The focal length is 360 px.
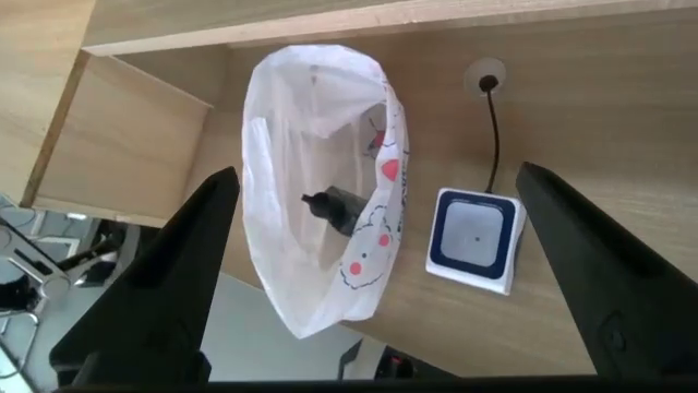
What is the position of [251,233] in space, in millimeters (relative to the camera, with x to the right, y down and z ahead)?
(-124, 48, 455)

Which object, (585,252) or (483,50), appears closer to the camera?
(585,252)

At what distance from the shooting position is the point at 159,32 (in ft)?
1.497

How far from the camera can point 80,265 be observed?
166.2 centimetres

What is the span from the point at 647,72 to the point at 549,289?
27.1cm

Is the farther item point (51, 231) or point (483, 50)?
point (51, 231)

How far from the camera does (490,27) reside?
0.507 metres

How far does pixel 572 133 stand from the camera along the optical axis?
1.406ft

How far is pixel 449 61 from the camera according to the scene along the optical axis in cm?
53.6

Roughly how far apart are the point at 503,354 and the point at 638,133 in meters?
0.293

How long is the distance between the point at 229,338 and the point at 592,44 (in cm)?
171.8

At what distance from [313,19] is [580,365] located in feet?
1.459

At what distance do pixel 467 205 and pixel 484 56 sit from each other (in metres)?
0.240

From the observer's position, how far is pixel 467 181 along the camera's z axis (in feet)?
1.578

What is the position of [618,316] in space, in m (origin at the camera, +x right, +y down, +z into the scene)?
(0.059, 0.026, 0.077)

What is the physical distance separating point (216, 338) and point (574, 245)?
1.864 metres

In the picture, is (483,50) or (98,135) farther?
(98,135)

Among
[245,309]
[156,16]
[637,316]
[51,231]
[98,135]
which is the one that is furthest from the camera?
[51,231]

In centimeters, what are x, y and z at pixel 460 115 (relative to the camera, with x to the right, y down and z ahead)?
(16.0, -11.5, 50.9)

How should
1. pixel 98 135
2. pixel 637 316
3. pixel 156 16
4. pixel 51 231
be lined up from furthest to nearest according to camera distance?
pixel 51 231
pixel 98 135
pixel 156 16
pixel 637 316

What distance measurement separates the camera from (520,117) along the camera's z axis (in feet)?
1.521

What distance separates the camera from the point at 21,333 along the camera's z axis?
242.3 cm

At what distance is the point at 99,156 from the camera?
64.7 cm
